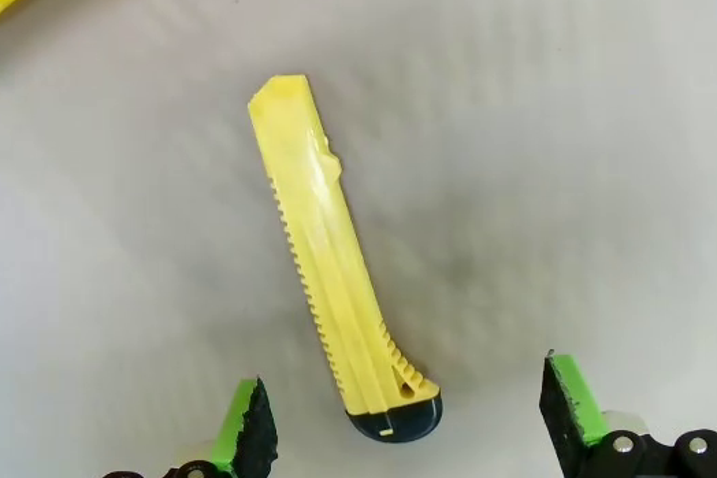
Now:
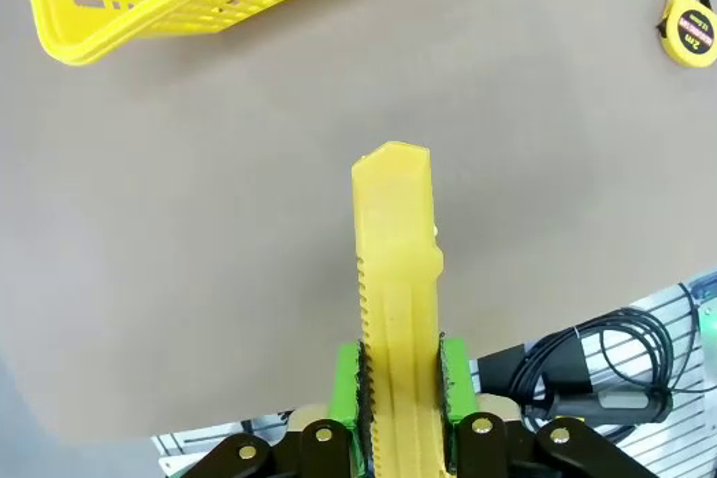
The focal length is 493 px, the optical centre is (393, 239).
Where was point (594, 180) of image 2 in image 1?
[685, 338]
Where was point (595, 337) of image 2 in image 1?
hidden
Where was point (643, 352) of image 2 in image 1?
hidden
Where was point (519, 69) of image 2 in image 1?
[575, 109]
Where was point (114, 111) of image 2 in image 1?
out of view
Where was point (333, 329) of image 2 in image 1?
out of view
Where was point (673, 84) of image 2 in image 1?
out of view
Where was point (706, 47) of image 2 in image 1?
out of view
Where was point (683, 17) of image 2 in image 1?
out of view
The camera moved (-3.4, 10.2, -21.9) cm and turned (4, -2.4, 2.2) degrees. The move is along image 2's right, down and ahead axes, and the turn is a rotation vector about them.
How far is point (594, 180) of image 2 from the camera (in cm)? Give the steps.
In image 1: (685, 338)
Lens distortion: too large to triangulate
Depth by eye ≈ 39.9 cm
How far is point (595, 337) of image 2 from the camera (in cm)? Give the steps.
In image 1: hidden, so can't triangulate
Depth by eye ≈ 58.8 cm
